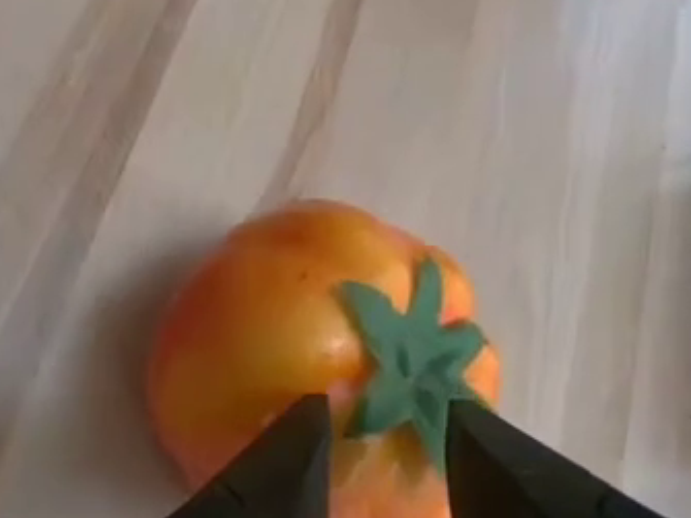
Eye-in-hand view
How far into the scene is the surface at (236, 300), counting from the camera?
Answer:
It's 4.7 inches away.
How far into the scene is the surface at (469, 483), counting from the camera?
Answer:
It's 3.5 inches away.
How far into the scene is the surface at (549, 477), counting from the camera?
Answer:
It's 3.0 inches away.
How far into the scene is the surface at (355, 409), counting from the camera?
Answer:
It's 4.5 inches away.
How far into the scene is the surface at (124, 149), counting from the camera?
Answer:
It's 6.2 inches away.
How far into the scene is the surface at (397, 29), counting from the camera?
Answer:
It's 8.9 inches away.
